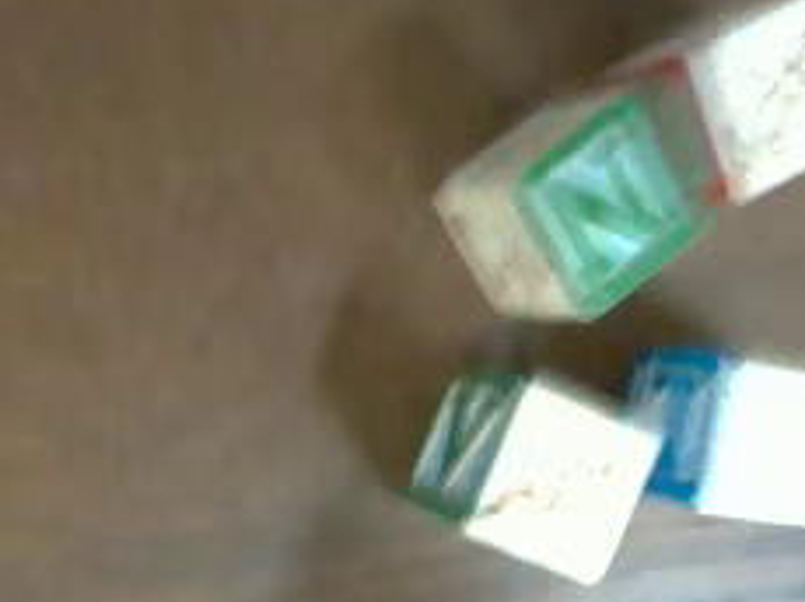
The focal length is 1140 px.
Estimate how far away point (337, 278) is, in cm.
22.4
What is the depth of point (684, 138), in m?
0.213
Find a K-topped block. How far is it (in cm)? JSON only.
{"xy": [537, 460], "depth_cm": 20.9}
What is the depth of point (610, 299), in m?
0.207
